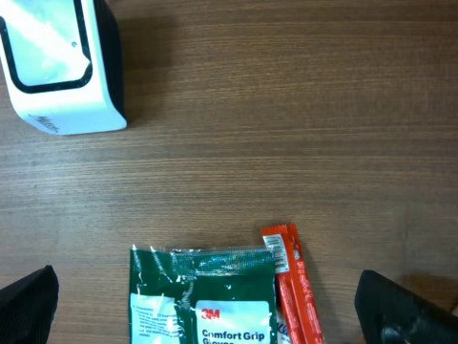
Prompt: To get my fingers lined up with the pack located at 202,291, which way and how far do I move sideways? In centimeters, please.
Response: 0.4 cm left.

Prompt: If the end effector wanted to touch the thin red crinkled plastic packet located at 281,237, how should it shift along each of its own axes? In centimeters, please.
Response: 6.3 cm right, 9.3 cm down, 15.0 cm forward.

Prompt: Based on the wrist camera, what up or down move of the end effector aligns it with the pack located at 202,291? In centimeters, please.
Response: 12.9 cm down.

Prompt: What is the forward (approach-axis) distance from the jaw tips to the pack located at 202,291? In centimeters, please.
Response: 12.3 cm.

